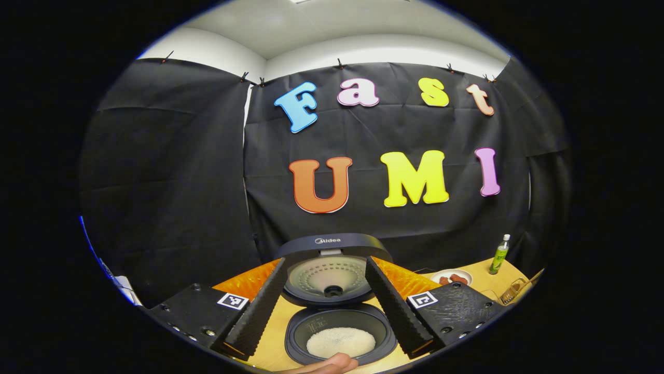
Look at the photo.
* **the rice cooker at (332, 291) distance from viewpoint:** 27 centimeters.
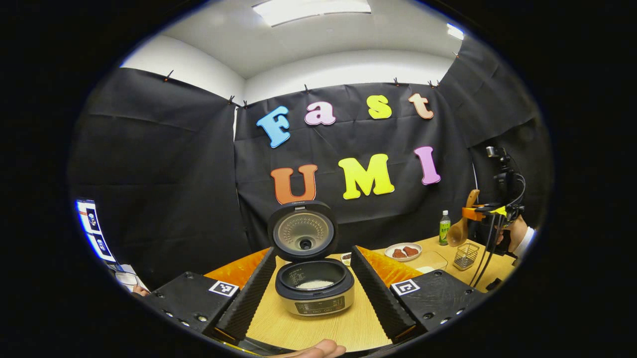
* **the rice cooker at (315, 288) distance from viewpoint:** 31 centimeters.
